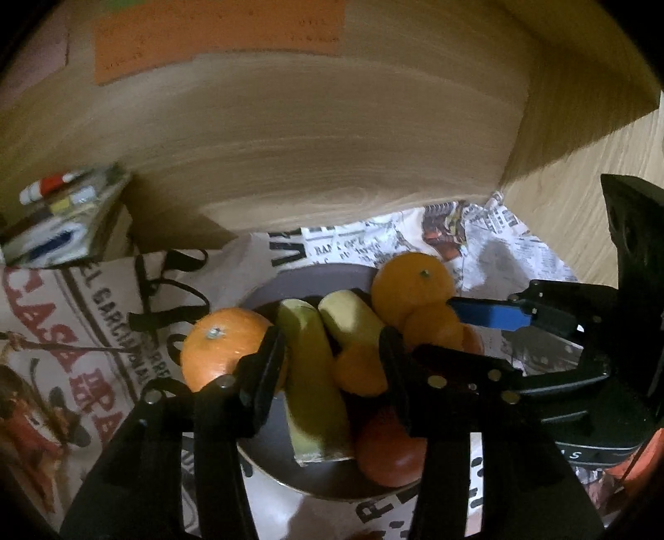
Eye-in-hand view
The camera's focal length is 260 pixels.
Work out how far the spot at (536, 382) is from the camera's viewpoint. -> 7.3 centimetres
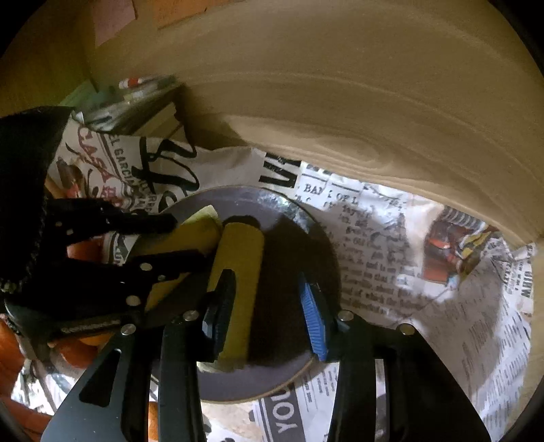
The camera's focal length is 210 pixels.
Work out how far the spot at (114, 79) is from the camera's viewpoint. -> 22.3 centimetres
